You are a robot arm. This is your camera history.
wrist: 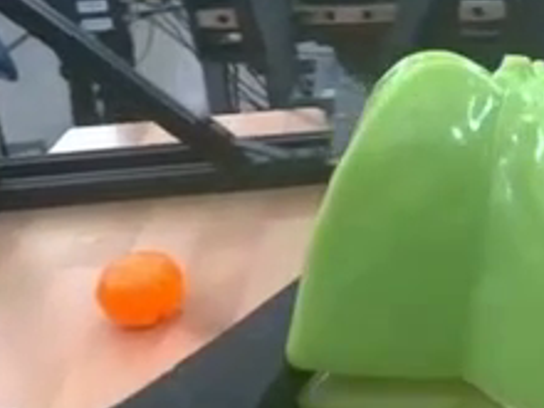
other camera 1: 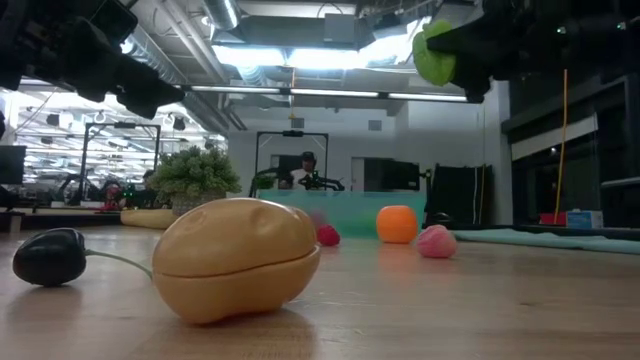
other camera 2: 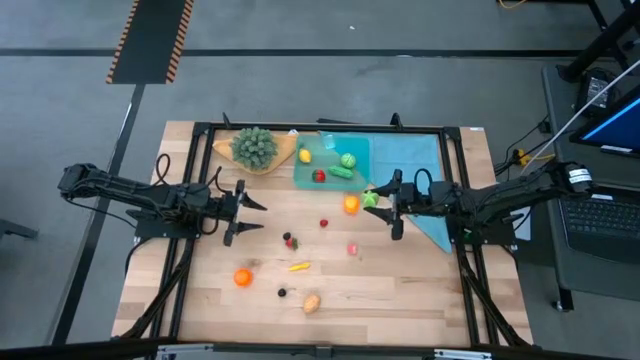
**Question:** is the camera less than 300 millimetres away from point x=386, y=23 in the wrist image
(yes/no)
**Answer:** no

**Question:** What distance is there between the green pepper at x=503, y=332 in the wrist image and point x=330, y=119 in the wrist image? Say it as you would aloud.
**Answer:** seven hundred sixteen millimetres

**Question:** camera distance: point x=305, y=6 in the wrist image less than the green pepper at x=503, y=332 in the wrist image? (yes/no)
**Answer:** no

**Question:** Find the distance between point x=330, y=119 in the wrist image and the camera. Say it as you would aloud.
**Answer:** seven hundred eighty-four millimetres

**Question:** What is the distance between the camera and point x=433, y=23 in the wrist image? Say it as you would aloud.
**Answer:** four hundred eighteen millimetres

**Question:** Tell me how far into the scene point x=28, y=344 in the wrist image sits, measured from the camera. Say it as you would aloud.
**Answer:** five hundred thirty-one millimetres

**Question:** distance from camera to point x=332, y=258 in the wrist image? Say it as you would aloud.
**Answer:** eighty-one millimetres

